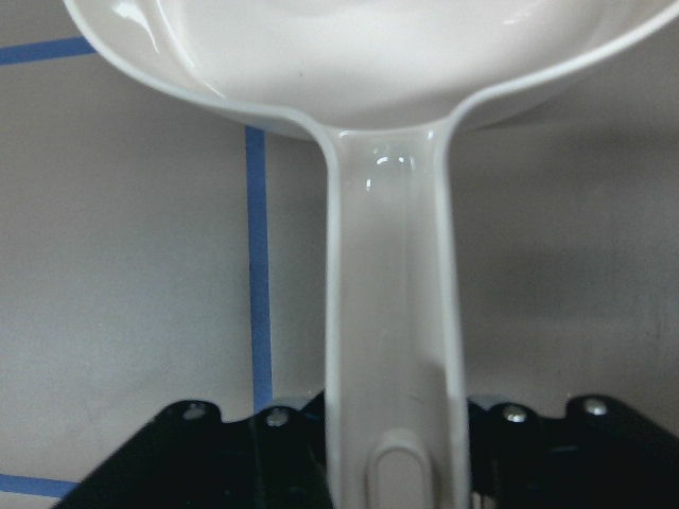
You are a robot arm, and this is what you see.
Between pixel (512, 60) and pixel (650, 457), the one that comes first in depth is pixel (650, 457).
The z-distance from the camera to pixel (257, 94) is 0.194 m.
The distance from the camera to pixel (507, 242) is 0.218 m.
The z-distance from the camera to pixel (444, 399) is 0.128 m.
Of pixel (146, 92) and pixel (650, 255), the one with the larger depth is pixel (146, 92).
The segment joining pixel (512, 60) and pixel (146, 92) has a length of 0.177 m.
